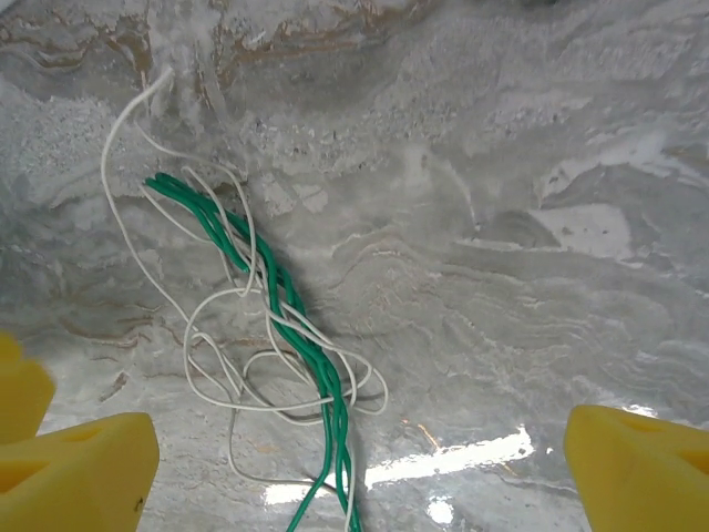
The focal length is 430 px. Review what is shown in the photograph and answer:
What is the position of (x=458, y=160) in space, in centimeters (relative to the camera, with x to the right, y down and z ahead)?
(4.0, -4.2, 17.1)

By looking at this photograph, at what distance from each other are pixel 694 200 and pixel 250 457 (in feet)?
0.693

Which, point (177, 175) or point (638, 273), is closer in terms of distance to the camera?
point (638, 273)

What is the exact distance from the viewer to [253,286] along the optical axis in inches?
7.84

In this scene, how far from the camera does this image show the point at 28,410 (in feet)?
0.461

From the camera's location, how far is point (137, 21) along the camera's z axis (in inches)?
8.21

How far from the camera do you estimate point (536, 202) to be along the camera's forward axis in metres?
0.164

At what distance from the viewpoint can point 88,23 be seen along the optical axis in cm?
21.7

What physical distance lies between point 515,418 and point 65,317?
232 millimetres

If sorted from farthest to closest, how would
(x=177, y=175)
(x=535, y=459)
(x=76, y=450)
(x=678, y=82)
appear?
(x=177, y=175) → (x=535, y=459) → (x=678, y=82) → (x=76, y=450)

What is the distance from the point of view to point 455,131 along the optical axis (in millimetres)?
171

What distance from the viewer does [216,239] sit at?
191 mm

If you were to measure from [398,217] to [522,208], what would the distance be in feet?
0.159

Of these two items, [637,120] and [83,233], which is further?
[83,233]

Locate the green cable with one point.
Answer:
(276, 293)

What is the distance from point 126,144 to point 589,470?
230 millimetres

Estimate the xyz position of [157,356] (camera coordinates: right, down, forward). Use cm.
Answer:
(-10.0, 4.5, 21.7)

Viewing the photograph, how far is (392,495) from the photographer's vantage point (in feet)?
0.615
